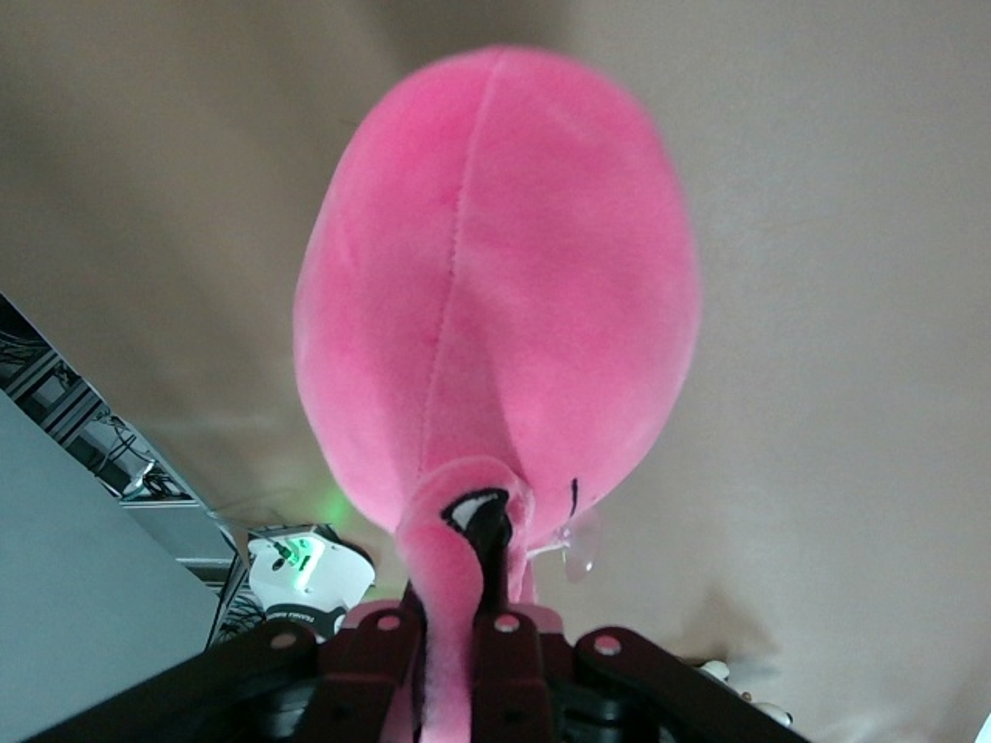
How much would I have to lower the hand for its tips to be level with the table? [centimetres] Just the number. 40.0
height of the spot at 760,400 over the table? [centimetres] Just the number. 0.0
